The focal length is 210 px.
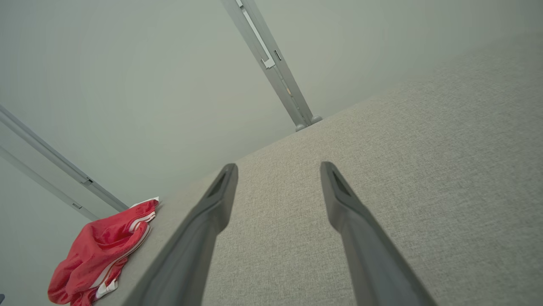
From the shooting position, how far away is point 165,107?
0.772 meters

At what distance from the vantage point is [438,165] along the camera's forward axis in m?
0.218

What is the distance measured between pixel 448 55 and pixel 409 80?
0.389 metres

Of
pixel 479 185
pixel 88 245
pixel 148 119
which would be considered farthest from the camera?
pixel 148 119

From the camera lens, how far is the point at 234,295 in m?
0.235

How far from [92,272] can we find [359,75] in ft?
2.755

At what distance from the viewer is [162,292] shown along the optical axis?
52 mm

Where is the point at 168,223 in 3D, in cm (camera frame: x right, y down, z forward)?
(-22.2, 15.4, 45.0)

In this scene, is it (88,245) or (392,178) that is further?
(88,245)

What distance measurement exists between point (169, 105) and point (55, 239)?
2.339 feet

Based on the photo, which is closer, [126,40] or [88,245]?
[88,245]

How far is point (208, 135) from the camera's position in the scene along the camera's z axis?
83.0 cm

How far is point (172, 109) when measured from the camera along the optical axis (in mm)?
774

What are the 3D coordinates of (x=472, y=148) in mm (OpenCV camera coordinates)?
(211, -5, 212)

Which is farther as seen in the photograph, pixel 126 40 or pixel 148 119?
pixel 148 119

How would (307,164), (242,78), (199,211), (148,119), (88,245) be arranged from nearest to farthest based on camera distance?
1. (199,211)
2. (307,164)
3. (88,245)
4. (242,78)
5. (148,119)

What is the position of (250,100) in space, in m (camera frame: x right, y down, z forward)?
(-0.074, -0.187, 0.745)

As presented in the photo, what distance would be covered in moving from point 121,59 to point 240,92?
40.9 centimetres

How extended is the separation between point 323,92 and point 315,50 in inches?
5.38

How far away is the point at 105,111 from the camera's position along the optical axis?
0.789m

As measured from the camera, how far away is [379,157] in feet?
0.885

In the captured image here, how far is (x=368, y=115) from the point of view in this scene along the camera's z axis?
1.191 feet

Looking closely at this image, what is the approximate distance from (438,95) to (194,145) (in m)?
0.790
